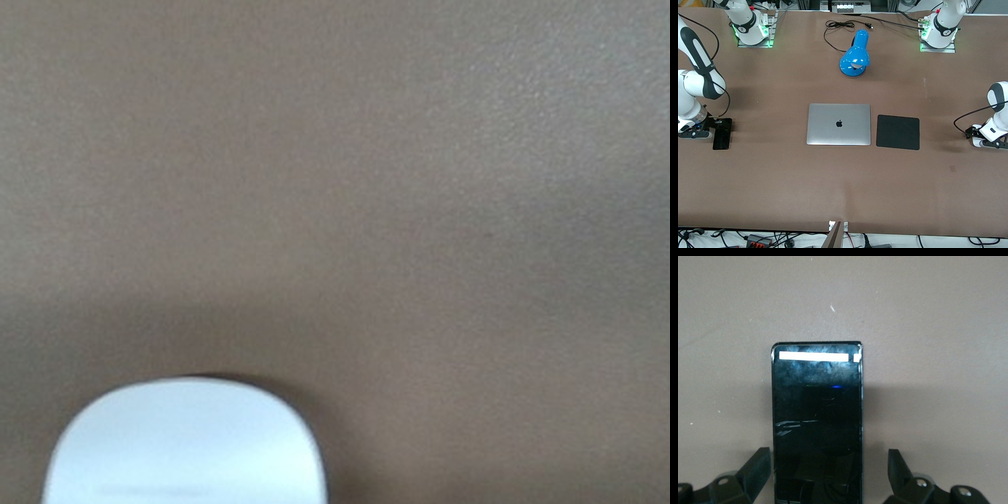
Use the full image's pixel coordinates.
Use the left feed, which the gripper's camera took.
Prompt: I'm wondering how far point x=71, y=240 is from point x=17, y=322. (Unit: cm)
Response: 2.1 cm

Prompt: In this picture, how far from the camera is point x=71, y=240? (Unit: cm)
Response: 15.2 cm

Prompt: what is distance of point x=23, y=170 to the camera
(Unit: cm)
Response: 15.1 cm

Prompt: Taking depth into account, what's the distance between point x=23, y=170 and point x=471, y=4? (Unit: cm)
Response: 9.8 cm

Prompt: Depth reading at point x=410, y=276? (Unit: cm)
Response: 15.4 cm

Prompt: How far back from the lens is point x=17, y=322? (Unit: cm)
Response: 15.2 cm

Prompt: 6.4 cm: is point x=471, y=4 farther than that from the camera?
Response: Yes

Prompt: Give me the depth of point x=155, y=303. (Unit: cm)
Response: 15.3 cm

